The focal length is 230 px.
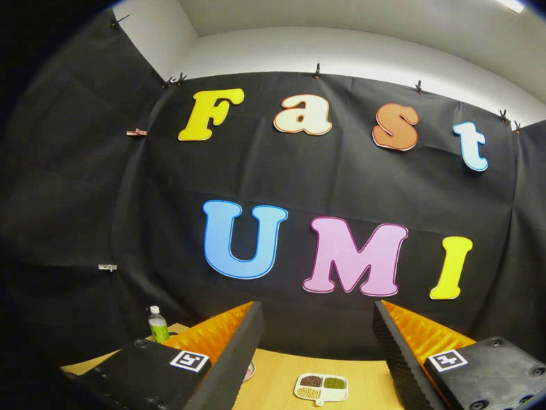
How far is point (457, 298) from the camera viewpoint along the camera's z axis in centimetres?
58.8

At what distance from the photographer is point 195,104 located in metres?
0.902

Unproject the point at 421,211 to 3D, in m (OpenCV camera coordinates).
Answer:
(0.499, 0.020, 0.653)

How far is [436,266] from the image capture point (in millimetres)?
626

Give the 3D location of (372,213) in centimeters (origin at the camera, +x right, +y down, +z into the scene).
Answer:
(32.5, 3.0, 69.7)

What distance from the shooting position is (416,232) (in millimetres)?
654

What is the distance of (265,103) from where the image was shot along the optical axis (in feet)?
2.685

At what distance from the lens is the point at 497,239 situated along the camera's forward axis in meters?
0.556

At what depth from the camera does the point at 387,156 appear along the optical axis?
0.693 m

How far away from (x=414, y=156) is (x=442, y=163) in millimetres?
113

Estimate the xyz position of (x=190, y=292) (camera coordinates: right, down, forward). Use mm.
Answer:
(-371, 414, 870)

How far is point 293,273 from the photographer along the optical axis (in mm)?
755

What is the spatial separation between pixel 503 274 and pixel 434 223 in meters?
0.466

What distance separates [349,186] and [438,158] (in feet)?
1.190

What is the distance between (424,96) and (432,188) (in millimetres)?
449

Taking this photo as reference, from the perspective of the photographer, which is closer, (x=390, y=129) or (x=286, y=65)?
(x=390, y=129)

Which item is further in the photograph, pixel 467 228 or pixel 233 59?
pixel 233 59

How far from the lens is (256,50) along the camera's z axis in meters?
0.915

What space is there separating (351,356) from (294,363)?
24.6 cm

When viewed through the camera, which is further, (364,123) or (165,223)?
(165,223)

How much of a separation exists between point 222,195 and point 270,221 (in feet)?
0.704
